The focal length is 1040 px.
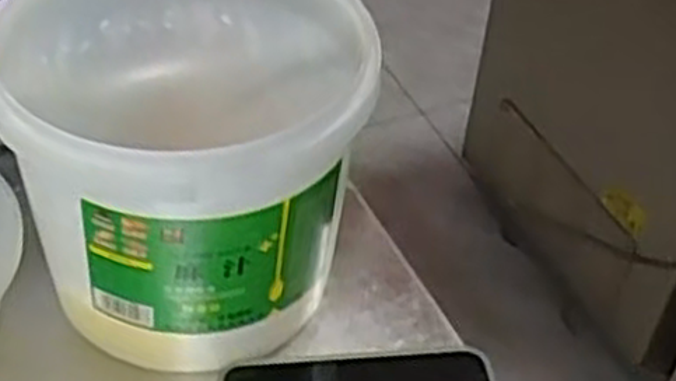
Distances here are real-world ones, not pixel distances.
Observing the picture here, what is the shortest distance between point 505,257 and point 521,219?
8.1 cm

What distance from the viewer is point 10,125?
1.730 feet

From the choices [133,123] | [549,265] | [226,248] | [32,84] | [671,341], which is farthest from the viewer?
[549,265]

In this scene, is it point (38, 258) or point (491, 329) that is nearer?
point (38, 258)

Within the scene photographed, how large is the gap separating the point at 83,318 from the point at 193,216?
16.0 centimetres

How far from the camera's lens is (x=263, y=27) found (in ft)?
2.289

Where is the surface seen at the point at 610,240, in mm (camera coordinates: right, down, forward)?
(409, 75, 1593)

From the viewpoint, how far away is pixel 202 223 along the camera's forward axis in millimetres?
532

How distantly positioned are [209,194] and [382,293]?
213mm

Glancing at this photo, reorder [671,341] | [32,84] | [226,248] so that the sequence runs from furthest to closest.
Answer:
[671,341] > [32,84] > [226,248]

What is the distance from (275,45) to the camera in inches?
27.61

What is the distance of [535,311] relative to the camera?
1765mm

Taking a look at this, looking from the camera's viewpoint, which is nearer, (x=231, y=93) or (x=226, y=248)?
(x=226, y=248)

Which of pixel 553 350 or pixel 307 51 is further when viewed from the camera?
pixel 553 350

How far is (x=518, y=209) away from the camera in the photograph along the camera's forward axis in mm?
1839

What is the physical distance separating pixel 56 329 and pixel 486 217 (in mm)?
1393

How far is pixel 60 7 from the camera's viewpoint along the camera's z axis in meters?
0.646

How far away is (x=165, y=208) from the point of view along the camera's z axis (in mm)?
519

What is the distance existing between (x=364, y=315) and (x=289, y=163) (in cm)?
18.5

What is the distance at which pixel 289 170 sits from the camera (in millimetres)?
531

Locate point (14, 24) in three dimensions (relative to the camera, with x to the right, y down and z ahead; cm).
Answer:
(-19.2, -9.9, 61.4)

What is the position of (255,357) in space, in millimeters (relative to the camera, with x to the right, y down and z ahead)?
(-50, 102, 631)

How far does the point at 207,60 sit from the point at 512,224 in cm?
124.0
